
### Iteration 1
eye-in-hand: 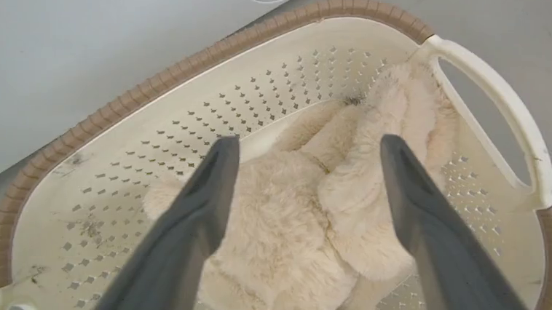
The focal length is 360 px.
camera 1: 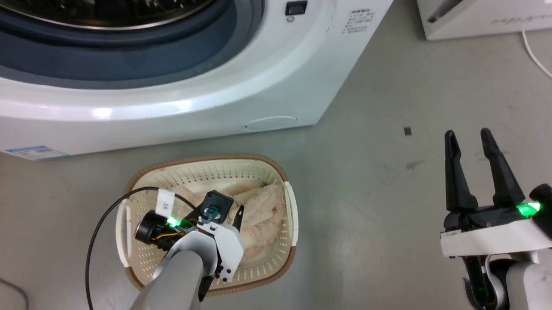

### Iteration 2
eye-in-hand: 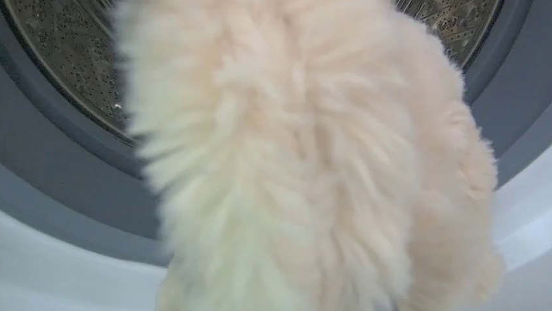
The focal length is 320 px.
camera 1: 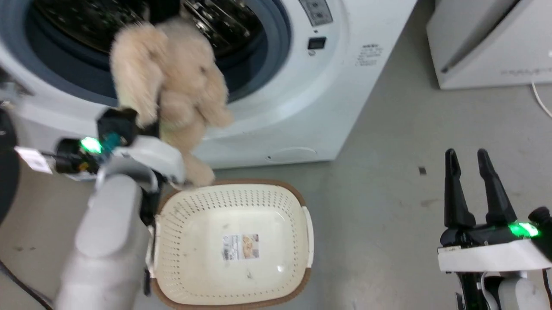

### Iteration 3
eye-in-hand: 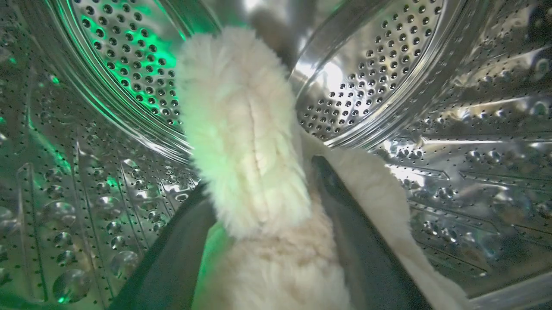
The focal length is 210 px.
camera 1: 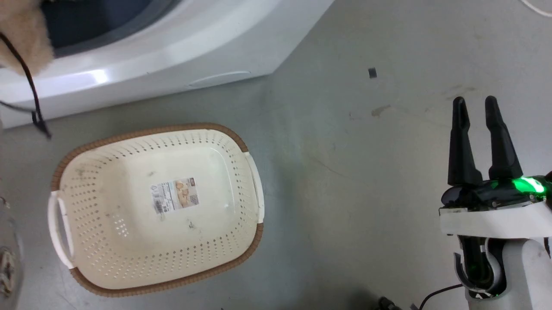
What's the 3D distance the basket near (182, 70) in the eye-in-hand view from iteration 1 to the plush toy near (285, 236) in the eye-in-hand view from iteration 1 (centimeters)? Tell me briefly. Around 12.0cm.
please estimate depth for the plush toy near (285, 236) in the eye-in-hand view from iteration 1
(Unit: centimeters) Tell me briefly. Somewhere near 20.9cm.
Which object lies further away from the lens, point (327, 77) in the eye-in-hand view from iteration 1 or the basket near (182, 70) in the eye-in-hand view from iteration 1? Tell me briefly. Point (327, 77) in the eye-in-hand view from iteration 1, I'd say.
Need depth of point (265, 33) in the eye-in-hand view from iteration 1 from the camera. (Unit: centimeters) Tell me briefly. Around 22.4cm.
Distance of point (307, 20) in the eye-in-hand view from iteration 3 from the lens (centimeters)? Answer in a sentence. I'd estimate 24.7cm.
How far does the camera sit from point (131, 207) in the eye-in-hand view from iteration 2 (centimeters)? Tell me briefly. 21.1cm, roughly.
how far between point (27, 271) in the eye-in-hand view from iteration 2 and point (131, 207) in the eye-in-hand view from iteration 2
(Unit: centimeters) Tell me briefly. Estimated: 8.0cm.
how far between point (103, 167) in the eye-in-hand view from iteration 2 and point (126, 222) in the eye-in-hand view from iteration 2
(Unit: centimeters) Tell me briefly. Best guess: 3.9cm.
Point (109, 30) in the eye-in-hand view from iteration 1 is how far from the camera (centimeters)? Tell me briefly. 26.6cm or so.
